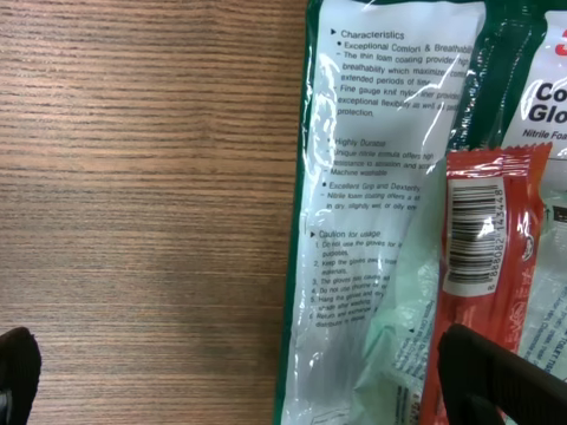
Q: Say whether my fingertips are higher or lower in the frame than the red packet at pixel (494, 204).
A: Lower
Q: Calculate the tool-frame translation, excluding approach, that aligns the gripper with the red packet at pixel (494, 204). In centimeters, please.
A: Right 6.8 centimeters and up 3.0 centimeters
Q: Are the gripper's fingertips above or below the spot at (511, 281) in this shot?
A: Below
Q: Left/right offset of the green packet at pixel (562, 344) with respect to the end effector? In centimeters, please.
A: Right 10.8 centimeters
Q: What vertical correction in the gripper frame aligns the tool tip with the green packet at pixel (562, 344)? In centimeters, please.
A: Down 2.2 centimeters
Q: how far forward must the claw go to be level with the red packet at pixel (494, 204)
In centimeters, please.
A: 2.0 centimeters
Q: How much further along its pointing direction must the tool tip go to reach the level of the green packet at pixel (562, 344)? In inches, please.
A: 0.9 inches
